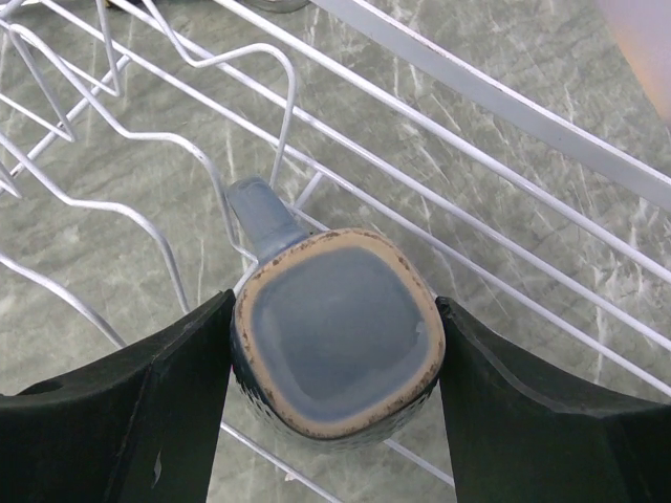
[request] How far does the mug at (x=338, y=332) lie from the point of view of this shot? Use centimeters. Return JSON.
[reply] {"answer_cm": 11.1}
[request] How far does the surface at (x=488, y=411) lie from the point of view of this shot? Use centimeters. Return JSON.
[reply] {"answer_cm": 8.7}
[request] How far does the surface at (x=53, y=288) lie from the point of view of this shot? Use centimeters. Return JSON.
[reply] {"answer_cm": 21.0}
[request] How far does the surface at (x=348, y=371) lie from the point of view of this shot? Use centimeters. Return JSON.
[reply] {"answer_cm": 10.8}
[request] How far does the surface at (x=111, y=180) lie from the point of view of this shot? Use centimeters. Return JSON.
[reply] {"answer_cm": 22.5}
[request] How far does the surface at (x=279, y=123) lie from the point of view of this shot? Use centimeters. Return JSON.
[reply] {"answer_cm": 23.9}
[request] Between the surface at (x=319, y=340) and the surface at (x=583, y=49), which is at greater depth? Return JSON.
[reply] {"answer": "surface at (x=583, y=49)"}
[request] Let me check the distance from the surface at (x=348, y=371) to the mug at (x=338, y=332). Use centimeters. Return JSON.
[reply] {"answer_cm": 0.9}
